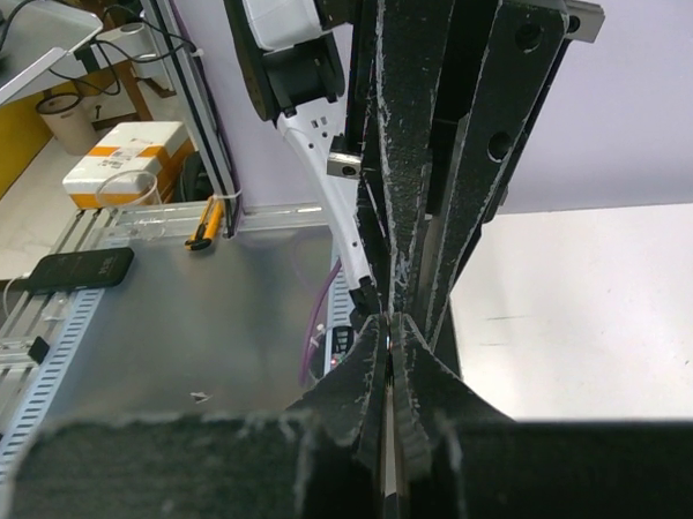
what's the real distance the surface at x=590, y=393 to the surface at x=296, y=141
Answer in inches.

17.0 in.

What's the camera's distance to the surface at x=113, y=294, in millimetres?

757 mm.

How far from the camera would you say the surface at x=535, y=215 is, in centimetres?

77.4 cm.

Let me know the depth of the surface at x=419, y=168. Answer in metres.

0.158 m.

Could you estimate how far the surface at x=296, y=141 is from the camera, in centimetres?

51.5 cm.

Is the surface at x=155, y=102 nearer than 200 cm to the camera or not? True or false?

False.

